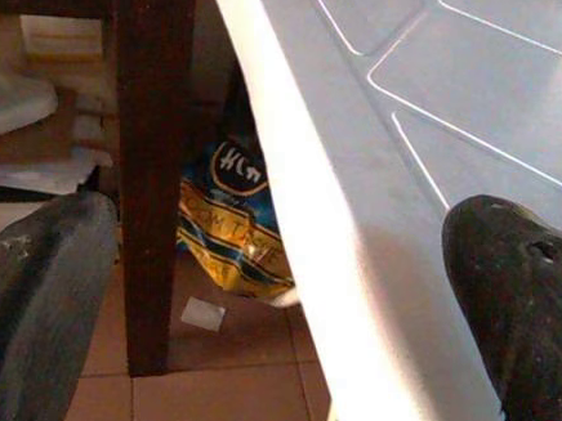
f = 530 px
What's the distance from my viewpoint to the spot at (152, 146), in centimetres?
The camera is 45.8 centimetres from the spot at (152, 146).
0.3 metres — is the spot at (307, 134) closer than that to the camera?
Yes
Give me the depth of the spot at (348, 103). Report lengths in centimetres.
17.1 centimetres.
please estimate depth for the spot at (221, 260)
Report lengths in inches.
I'd estimate 31.9 inches.
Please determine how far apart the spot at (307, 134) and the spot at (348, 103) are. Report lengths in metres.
0.025 metres
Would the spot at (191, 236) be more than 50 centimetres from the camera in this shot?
Yes
